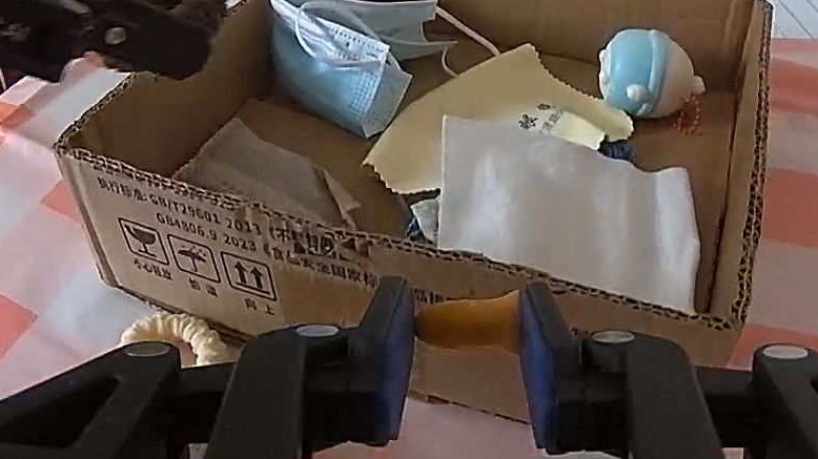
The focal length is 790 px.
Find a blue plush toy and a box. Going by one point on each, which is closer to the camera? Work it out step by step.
Blue plush toy: at (647, 77), depth ≈ 38.2 cm
Box: at (179, 218), depth ≈ 26.4 cm
Compare the depths: 26.4 < 38.2
Closer to the camera: box
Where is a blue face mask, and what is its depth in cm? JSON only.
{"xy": [336, 61], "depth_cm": 36.3}
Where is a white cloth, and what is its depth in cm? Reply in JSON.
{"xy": [568, 218], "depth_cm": 31.1}
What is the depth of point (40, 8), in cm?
15.6
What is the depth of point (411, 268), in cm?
23.8
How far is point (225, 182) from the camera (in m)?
0.33
